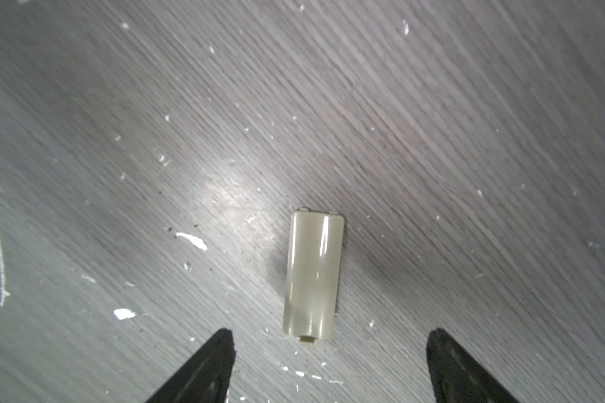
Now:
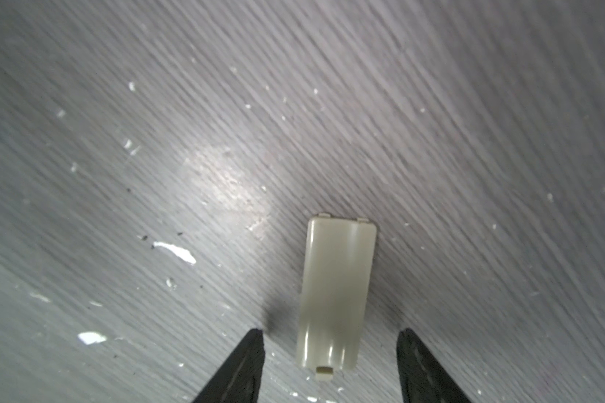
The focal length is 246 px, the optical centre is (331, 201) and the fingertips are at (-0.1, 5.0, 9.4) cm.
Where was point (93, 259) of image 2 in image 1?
[130, 247]
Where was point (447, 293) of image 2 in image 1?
[407, 275]
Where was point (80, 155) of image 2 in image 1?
[128, 167]
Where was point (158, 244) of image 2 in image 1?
[179, 234]
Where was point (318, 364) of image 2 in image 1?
[300, 334]
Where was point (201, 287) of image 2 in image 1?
[210, 270]
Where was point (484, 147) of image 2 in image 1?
[422, 155]
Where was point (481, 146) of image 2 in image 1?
[420, 154]
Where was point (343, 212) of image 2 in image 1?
[318, 207]
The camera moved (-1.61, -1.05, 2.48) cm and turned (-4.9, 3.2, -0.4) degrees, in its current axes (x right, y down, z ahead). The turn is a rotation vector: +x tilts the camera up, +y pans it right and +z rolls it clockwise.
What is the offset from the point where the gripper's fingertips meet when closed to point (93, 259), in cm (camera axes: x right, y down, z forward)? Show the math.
Match in image 1: (130, 247)
Lens distortion: small
Without the rotation = (130, 247) rotated by (4.9, -3.2, 0.4) degrees = (108, 226)
Parallax in y = 226 - 259 = -33 px
Pixels from centre = 226 - 201 = 25 px
Depth = (focal length * move down - pixels from centre * move ahead) / parallax = (246 * (-1.05) - 25 * 2.48) / (-33) = (-258.3 - 62) / (-33) = -320.3 / (-33) = 9.7 cm
Right of the camera = (x - centre x) * depth / focal length = (93 - 331) * 9.7 / 246 = -9.4 cm
Down from the camera = (y - centre y) * depth / focal length = (259 - 201) * 9.7 / 246 = 2.3 cm
From the fingertips = (right, down, depth) - fingertips = (-9.4, 2.3, 9.7) - (-0.1, 5.0, 9.4) = (-9.3, -2.7, 0.3) cm
Is that point where the fingertips would close? no
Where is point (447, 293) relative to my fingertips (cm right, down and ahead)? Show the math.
Match in image 1: (407, 275)
Lens distortion: small
Without the rotation = (407, 275) rotated by (4.9, -3.2, 0.4) degrees = (390, 252)
Parallax in x = 390 - 447 = -57 px
Pixels from centre = 390 - 331 = 59 px
Depth = (focal length * move right - pixels from centre * move ahead) / parallax = (246 * (-1.61) - 59 * 2.48) / (-57) = (-396.06 - 146.32) / (-57) = -542.38 / (-57) = 9.5 cm
Right of the camera ≈ 4.5 cm
Down from the camera ≈ 3.4 cm
From the fingertips = (right, down, depth) - fingertips = (4.5, 3.4, 9.5) - (-0.1, 5.0, 9.4) = (4.6, -1.6, 0.1) cm
Is that point where the fingertips would close? maybe
